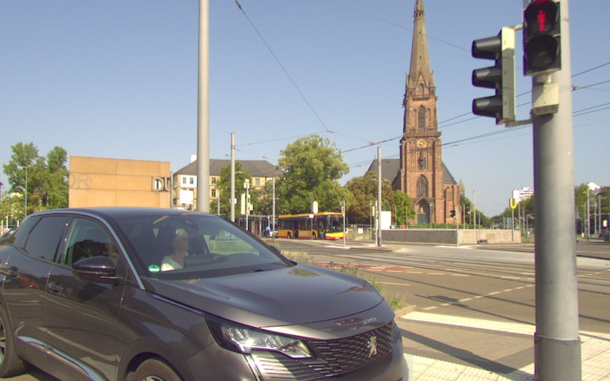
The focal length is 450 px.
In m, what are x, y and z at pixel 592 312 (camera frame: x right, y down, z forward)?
(5.01, 2.11, 8.30)

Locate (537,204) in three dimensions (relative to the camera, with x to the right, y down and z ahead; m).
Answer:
(1.99, 0.12, 4.07)

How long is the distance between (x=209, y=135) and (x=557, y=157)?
6.60 metres

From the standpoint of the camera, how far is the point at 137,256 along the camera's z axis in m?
4.49

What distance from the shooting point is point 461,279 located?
1333 centimetres

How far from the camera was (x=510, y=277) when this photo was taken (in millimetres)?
14108

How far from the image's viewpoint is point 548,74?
3.85m

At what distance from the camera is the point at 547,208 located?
397 cm

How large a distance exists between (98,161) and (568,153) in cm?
4161

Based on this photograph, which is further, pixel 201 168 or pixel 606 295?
pixel 606 295

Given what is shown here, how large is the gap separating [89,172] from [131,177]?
371cm

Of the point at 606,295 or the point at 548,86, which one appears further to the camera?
the point at 606,295

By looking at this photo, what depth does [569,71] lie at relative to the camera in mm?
4032

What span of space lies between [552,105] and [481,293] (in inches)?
295

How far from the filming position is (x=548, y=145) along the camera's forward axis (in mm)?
4027

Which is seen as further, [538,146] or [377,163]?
[377,163]

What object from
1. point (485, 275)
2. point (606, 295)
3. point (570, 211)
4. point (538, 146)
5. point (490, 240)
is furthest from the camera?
point (490, 240)

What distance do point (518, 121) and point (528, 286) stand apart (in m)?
8.90

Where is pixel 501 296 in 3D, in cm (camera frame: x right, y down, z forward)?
(421, 225, 1004)

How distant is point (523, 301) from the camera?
943 centimetres

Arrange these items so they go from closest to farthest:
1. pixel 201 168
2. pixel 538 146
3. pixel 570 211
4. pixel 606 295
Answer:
pixel 570 211, pixel 538 146, pixel 201 168, pixel 606 295

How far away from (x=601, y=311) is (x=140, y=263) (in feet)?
26.0

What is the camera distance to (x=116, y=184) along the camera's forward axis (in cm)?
4022
